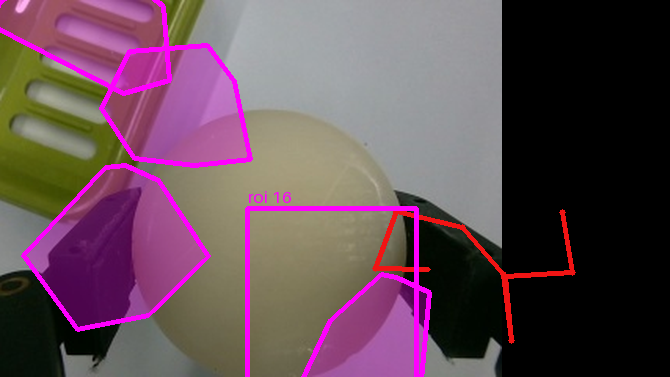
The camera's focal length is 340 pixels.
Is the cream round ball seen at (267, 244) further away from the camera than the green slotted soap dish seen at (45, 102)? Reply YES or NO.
NO
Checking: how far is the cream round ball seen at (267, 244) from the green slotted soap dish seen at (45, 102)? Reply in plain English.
The straight-line distance between the cream round ball seen at (267, 244) and the green slotted soap dish seen at (45, 102) is 135 millimetres.
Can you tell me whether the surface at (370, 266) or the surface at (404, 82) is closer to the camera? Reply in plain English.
Looking at the surface at (370, 266) and the surface at (404, 82), the camera sits closer to the surface at (370, 266).
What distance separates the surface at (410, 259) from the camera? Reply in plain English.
The picture puts the surface at (410, 259) at a depth of 86 millimetres.
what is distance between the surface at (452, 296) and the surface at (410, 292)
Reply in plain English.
The Euclidean distance from the surface at (452, 296) to the surface at (410, 292) measures 14 millimetres.
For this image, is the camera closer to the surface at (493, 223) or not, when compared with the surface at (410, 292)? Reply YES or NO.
NO
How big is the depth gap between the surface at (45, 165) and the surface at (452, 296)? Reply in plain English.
In this image, the surface at (45, 165) is behind the surface at (452, 296) by roughly 74 millimetres.
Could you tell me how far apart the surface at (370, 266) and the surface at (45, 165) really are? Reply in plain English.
Measured point to point, the surface at (370, 266) and the surface at (45, 165) are 141 millimetres apart.
